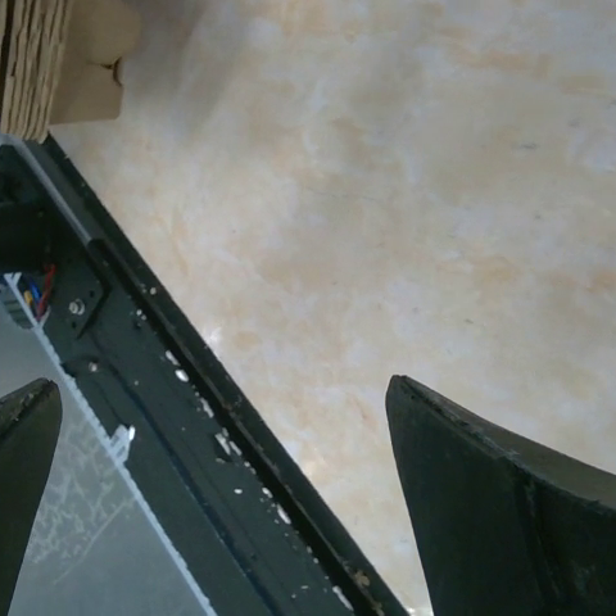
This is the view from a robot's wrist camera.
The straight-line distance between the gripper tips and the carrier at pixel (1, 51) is 23.3 cm.
